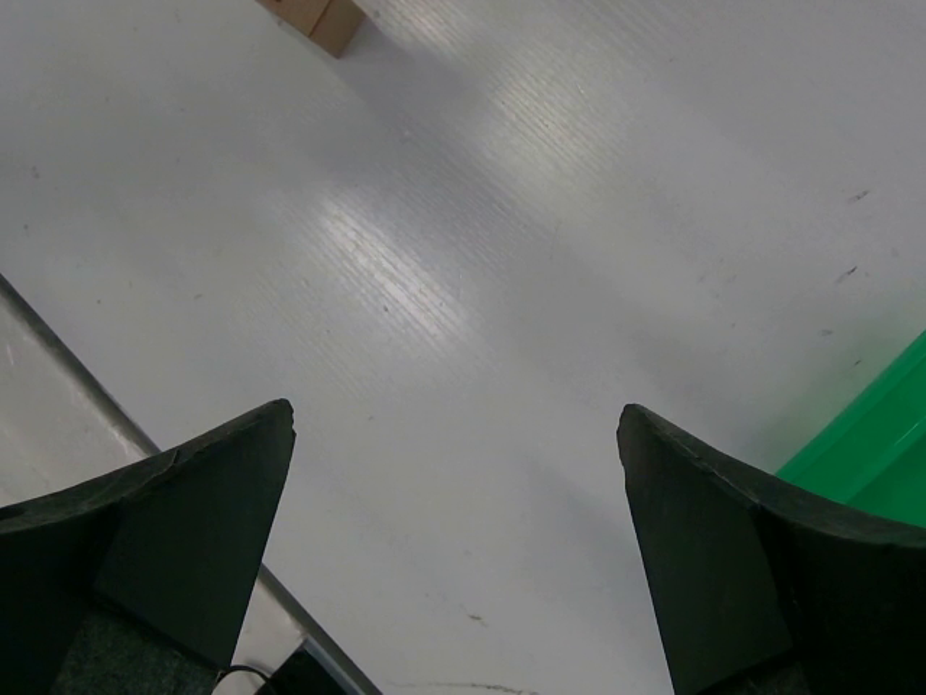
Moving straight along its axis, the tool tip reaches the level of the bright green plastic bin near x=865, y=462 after 0.034 m.
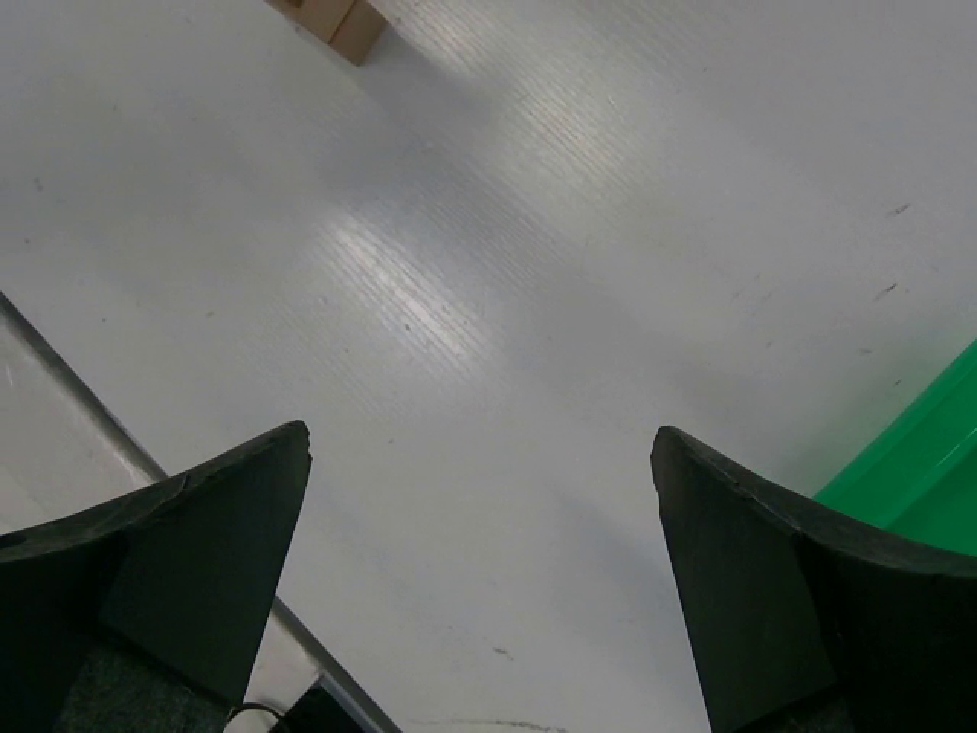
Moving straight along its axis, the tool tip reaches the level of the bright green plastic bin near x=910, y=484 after 0.037 m.
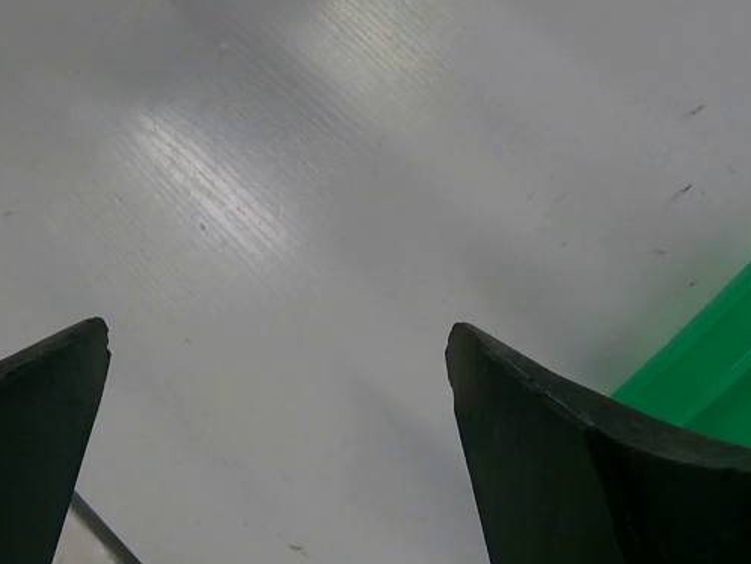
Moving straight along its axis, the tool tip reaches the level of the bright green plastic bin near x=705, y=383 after 0.034 m.
